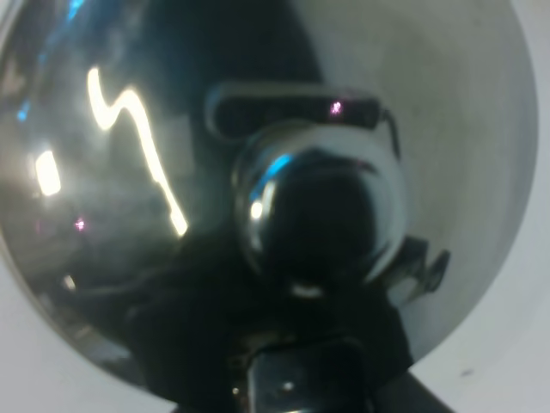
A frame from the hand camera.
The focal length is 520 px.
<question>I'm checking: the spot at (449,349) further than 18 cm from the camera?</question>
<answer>yep</answer>
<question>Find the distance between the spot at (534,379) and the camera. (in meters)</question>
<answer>It's about 0.365 m away.</answer>
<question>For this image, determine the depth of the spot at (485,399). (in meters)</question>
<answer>Estimated at 0.350 m.</answer>
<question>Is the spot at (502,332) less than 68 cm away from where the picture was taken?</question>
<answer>yep</answer>
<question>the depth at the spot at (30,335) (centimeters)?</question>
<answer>Close to 21.8 cm.</answer>
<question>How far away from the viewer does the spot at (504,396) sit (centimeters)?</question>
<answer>35.7 cm, roughly.</answer>
